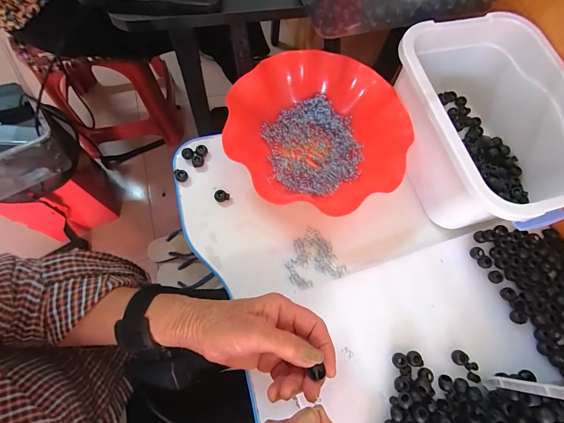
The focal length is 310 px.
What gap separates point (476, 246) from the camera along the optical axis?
38.7 centimetres

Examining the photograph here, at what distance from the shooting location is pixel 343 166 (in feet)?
1.350

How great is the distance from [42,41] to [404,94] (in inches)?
33.63

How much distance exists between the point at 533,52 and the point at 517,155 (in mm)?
128

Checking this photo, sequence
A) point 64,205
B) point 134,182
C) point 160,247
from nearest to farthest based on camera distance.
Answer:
1. point 64,205
2. point 160,247
3. point 134,182

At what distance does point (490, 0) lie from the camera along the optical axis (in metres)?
0.393

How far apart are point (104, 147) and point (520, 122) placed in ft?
3.736

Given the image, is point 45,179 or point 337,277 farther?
point 45,179

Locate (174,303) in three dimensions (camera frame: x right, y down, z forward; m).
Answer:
(-0.103, 0.089, 0.294)

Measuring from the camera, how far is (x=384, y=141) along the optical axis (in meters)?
0.401

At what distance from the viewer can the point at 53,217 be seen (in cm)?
86.7

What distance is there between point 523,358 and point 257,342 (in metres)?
0.314

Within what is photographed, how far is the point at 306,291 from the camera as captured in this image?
0.362 meters

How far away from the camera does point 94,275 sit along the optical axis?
320 mm

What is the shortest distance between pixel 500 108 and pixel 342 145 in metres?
0.233

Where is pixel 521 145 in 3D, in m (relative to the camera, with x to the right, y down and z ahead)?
(0.328, -0.090, 0.418)

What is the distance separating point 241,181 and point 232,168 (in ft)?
0.078

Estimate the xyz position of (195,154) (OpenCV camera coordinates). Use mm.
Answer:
(-115, -76, 407)

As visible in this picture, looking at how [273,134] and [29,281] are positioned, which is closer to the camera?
[29,281]

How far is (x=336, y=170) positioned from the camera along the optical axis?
16.12 inches

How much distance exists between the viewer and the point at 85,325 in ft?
0.969

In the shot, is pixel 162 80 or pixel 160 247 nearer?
pixel 160 247

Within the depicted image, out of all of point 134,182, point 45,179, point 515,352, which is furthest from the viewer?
point 134,182
